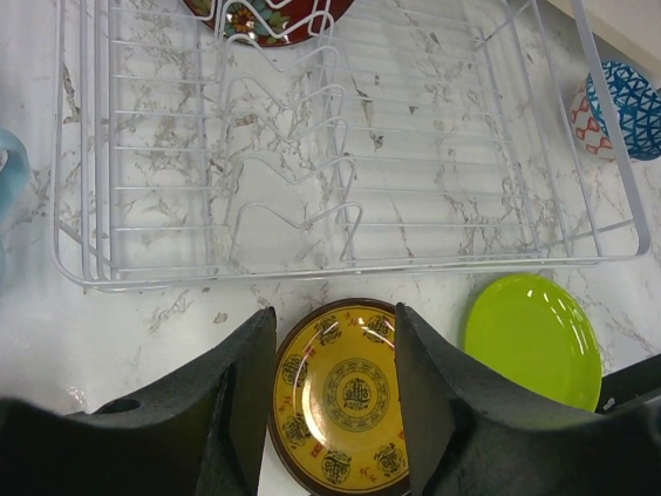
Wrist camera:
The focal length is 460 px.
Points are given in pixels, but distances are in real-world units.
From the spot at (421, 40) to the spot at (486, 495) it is 499 millimetres.
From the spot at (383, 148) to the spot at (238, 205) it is 150 millimetres.
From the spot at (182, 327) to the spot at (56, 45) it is 239 millimetres.
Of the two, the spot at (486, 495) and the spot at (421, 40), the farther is the spot at (421, 40).
